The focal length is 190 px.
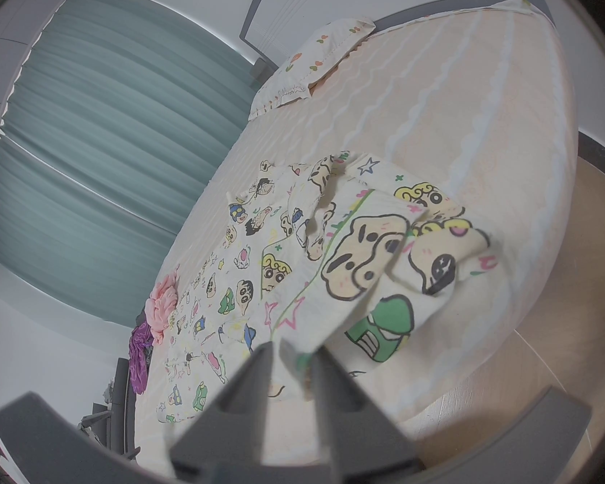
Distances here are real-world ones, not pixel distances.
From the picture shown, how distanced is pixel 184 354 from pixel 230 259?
0.791 feet

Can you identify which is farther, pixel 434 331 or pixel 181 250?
pixel 181 250

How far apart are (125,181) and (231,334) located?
5.928ft

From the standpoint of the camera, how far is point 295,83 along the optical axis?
17.41 inches

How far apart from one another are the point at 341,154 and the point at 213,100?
1641 millimetres

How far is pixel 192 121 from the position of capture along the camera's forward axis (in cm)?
120.0

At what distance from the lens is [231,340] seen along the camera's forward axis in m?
0.191

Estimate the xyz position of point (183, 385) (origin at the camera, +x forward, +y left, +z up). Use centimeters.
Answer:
(23.4, 20.1, -25.0)

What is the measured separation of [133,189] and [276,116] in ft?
4.835

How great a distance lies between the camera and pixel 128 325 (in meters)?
1.690

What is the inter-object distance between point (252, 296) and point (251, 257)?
60 millimetres

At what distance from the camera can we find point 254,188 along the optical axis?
398mm

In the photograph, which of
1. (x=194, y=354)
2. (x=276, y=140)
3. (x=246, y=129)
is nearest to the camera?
(x=194, y=354)

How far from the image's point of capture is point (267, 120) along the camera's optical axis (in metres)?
0.686

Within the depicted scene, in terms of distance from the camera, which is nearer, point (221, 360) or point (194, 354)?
point (221, 360)

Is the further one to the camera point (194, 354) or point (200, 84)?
point (200, 84)

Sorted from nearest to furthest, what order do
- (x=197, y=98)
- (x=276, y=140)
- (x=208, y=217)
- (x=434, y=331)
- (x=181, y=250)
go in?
(x=434, y=331), (x=276, y=140), (x=208, y=217), (x=181, y=250), (x=197, y=98)

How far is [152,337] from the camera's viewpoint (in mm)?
588

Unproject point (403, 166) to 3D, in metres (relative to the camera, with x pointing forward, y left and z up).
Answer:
(0.158, -0.095, 0.070)

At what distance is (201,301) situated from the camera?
34.3 cm

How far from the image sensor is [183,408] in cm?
20.8

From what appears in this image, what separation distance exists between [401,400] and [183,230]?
1.342 metres

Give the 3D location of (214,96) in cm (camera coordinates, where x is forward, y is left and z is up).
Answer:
(118.6, 68.4, 119.5)
